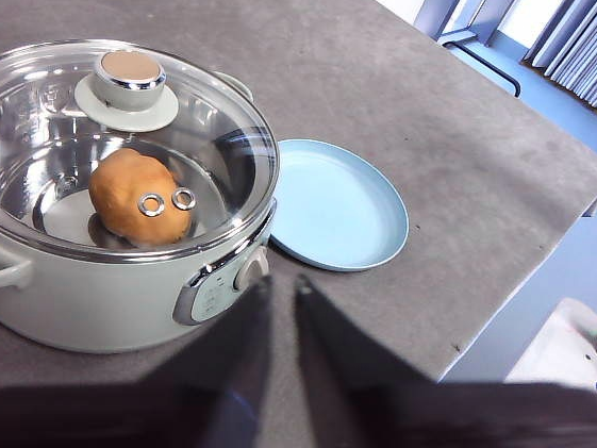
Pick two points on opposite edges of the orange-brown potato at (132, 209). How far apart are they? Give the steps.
Actual span ≈ 6.9 cm
Edge pixels: (110, 232), (171, 171)
Apparent span = √((171 − 110)² + (232 − 171)²) = 86 px
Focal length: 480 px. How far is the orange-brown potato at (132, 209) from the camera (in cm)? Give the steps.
Distance = focal length × actual span ÷ apparent span = 480 × 6.9 ÷ 86 = 38.5 cm
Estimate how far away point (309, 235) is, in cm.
53.0
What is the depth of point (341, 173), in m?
0.623
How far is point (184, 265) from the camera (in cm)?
31.4
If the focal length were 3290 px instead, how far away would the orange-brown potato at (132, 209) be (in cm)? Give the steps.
Distance = focal length × actual span ÷ apparent span = 3290 × 6.9 ÷ 86 = 264.0 cm
